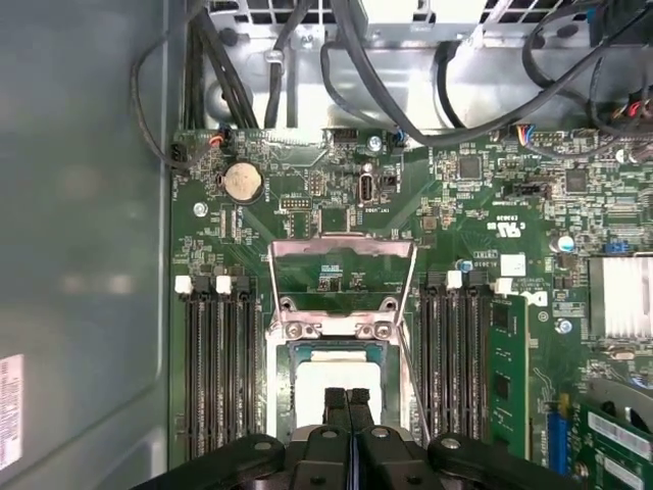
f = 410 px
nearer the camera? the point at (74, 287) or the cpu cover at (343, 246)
the point at (74, 287)
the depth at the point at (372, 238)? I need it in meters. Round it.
roughly 0.21 m
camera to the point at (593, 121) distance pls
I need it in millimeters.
roughly 214 mm
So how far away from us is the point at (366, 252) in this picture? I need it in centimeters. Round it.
roughly 22 cm
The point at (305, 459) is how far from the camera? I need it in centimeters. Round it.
roughly 10 cm
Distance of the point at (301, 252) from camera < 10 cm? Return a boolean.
false
